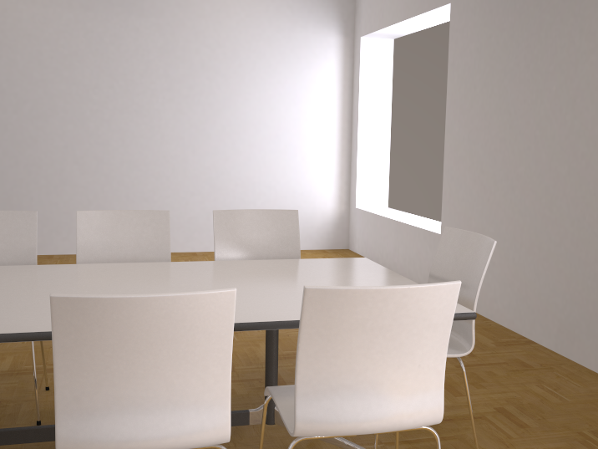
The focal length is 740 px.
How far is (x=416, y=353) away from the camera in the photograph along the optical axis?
2.19 metres

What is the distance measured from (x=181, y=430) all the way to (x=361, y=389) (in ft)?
1.73

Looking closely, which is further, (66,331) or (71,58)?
(71,58)

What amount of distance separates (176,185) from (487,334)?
4.33 metres

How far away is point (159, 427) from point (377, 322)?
0.67 meters

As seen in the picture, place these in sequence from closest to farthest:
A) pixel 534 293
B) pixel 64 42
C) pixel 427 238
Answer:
pixel 534 293, pixel 427 238, pixel 64 42

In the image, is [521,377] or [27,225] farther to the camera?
[521,377]

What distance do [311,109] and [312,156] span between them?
55cm

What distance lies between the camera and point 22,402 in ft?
12.1

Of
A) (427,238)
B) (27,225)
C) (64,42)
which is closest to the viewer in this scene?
(27,225)

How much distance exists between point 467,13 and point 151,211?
3.25m

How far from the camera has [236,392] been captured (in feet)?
12.7

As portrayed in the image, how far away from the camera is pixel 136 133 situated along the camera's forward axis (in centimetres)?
811

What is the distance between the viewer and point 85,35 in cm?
787

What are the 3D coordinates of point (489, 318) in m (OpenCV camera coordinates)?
(1.43, 0.70, 5.53)

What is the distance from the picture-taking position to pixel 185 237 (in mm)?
8379

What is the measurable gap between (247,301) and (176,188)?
5700mm

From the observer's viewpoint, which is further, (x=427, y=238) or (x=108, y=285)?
(x=427, y=238)

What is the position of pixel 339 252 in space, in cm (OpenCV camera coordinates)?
(47, 33, 856)

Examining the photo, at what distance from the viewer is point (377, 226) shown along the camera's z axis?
25.8 feet

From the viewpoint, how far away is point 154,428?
203 centimetres

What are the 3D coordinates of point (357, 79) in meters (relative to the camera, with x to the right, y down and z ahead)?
(0.67, -1.66, 8.49)

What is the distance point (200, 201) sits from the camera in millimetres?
8367
